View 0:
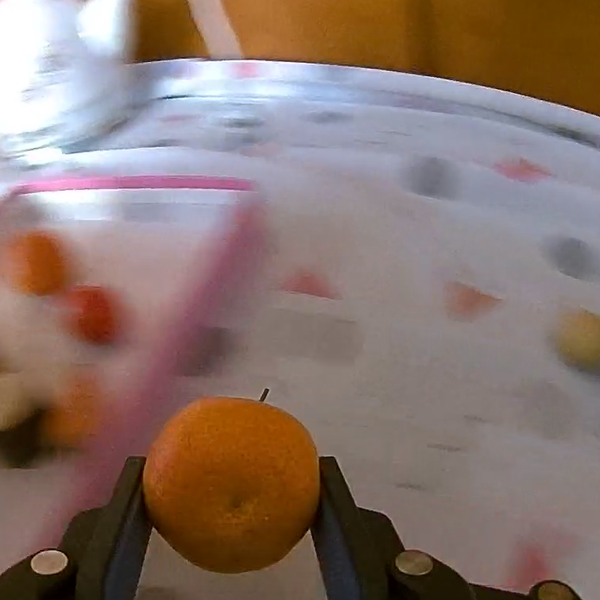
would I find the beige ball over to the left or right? right
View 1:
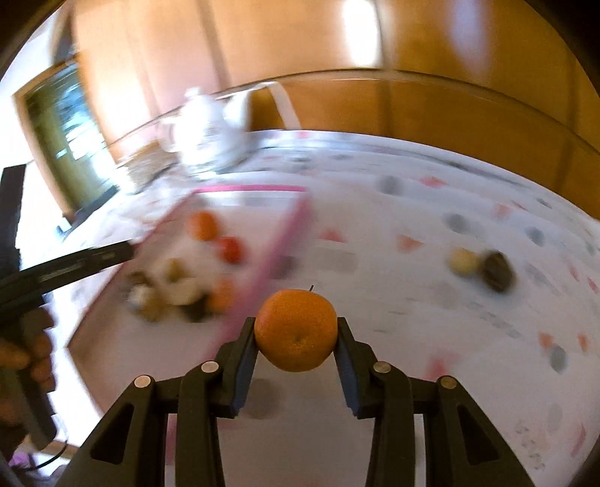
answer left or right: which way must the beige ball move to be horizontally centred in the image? left
